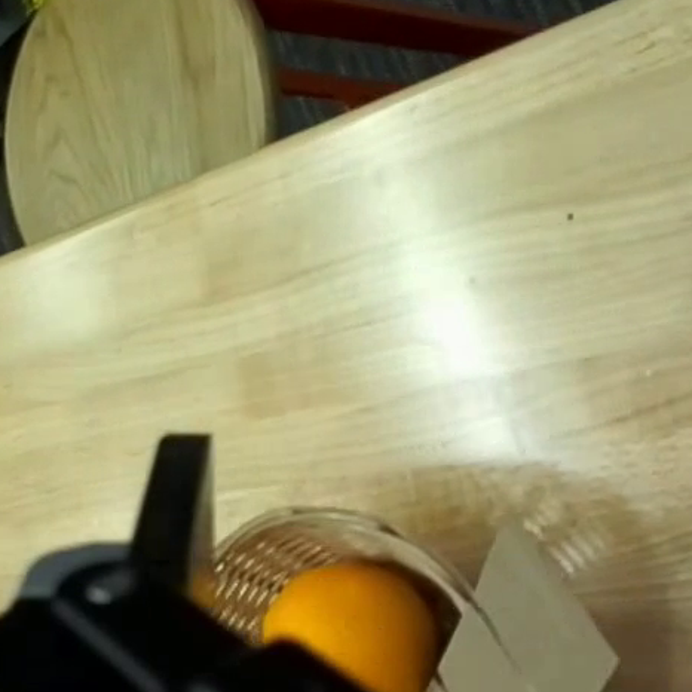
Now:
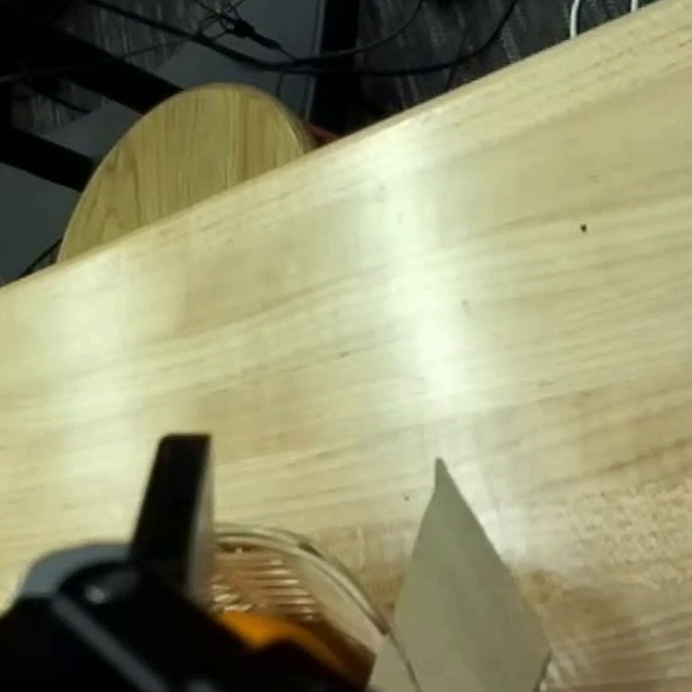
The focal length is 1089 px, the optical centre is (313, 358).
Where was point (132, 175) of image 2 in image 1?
[65, 41]
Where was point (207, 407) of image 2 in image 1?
[248, 368]
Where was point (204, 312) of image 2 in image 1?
[228, 282]
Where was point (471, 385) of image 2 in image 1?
[487, 351]
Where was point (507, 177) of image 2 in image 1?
[496, 166]
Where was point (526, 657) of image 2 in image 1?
[595, 653]
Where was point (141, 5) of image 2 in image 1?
out of view
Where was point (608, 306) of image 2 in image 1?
[599, 285]
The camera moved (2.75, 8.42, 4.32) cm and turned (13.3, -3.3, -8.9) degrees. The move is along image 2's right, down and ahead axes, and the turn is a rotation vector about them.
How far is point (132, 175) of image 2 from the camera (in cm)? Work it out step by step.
Same point in image 1: (65, 41)
Lens distortion: small
With the camera's turn undone = (65, 41) rotated by (-13.3, 3.3, 8.9) degrees = (169, 276)
Disparity in y = 276 − 175 = 101 px
Pixels from centre = 276 − 358 = -82 px
Depth = (focal length × move down − pixels from centre × move ahead) / disparity = (1089 × 8.42 − (-82) × 4.32) / 101 = (9169.38 − (-354.24)) / 101 = 9523.62 / 101 = 94.3 cm
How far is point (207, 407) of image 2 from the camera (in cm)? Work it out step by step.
Same point in image 1: (248, 368)
Lens distortion: small
With the camera's turn undone = (248, 368) rotated by (-13.3, 3.3, 8.9) degrees = (289, 619)
Disparity in y = 619 − 407 = 212 px
Pixels from centre = 619 − 358 = 261 px
Depth = (focal length × move down − pixels from centre × move ahead) / disparity = (1089 × 8.42 − 261 × 4.32) / 212 = (9169.38 − 1127.52) / 212 = 8041.86 / 212 = 37.9 cm
